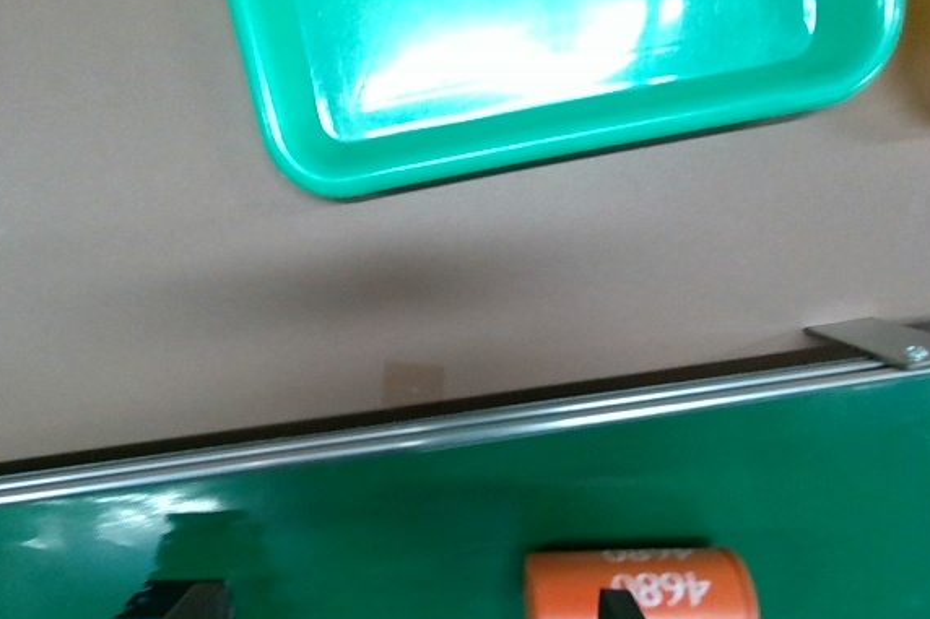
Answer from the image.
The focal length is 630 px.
Q: If the gripper moved a little to the right in this view, would it get closer to the orange cylinder near (693, 592)?
A: Yes.
Q: To bring the orange cylinder near (693, 592) and the gripper together by moving only the orange cylinder near (693, 592), which way should it go in the camera view: right or left?
A: Left.
